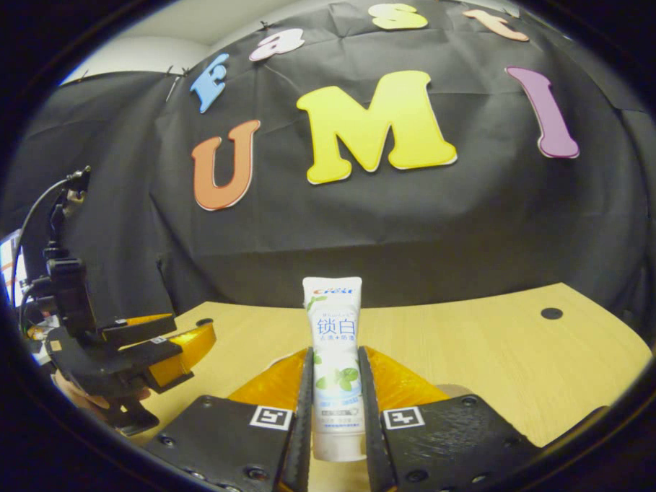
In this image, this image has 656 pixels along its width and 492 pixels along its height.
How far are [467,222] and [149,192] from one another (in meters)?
1.226

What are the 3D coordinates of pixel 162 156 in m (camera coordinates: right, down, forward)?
(-0.767, -0.463, 0.777)

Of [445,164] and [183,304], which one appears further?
[183,304]

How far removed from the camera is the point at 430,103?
1.328 feet

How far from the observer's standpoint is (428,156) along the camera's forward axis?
437mm

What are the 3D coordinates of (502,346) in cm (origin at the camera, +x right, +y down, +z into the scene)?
(29.1, 19.5, 27.0)

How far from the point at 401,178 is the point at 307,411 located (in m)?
0.502

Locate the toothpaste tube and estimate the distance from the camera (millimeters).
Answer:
[333, 363], 111 millimeters

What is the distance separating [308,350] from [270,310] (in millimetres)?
507

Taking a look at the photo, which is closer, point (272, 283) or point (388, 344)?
point (388, 344)

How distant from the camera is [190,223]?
763 millimetres

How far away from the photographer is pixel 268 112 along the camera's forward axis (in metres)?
0.591

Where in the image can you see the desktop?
[527, 370]

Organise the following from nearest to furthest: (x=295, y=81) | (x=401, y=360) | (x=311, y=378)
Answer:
1. (x=311, y=378)
2. (x=401, y=360)
3. (x=295, y=81)

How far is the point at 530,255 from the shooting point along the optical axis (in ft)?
1.265

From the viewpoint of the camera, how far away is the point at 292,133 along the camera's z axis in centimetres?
56.7

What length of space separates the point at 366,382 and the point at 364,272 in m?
0.458

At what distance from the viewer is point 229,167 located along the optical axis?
659mm

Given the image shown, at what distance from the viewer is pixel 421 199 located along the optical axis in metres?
0.461
